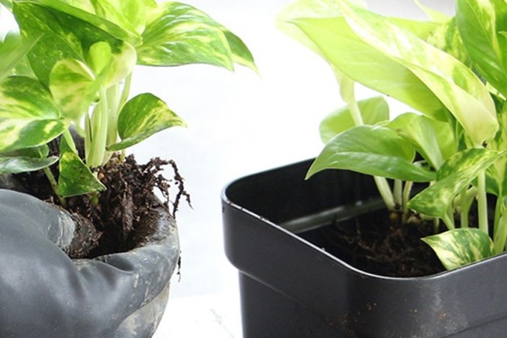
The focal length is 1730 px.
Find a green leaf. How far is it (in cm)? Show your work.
Location: (431, 70)
Edges: (342, 2), (497, 125)
Apparent span = √((497 - 342)² + (125 - 2)²) = 198 px
Real span ≈ 9.3 cm
Distance from the camera = focal length × real span / apparent span = 1730 × 9.3 / 198 = 81.3 cm
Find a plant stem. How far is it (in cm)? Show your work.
Location: (98, 135)
Edges: (94, 167), (102, 96)
Apparent span = √((102 - 94)² + (167 - 96)²) = 71 px
Real span ≈ 3.4 cm
Distance from the camera = focal length × real span / apparent span = 1730 × 3.4 / 71 = 82.8 cm
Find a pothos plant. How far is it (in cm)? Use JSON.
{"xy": [46, 55], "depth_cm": 78.7}
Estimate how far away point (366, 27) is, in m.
0.807
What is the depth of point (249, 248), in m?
0.886
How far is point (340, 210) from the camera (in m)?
0.950
